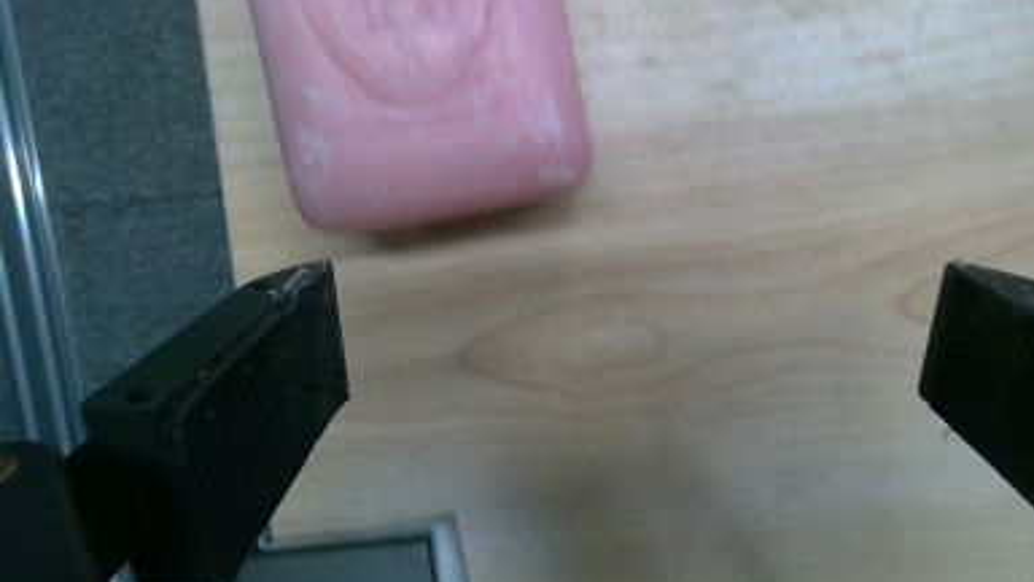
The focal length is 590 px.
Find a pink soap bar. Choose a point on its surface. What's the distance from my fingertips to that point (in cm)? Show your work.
Where the fingertips would meet: pixel (623, 282), depth ≈ 11.2 cm
Pink soap bar: pixel (429, 76), depth ≈ 9.3 cm
Forward = object depth − fingertip depth = 9.3 − 11.2 = -1.9 cm
Right of the fingertips ≈ -3.2 cm
Down from the fingertips ≈ -3.3 cm
Straight-line distance = √(forward² + right² + down²) = √((-1.9)² + (-3.2)² + (-3.3)²) = 5.0 cm
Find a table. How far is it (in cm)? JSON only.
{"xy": [755, 219], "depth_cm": 12.7}
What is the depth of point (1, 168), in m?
0.762
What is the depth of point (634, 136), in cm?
12.5
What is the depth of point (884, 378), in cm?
13.1
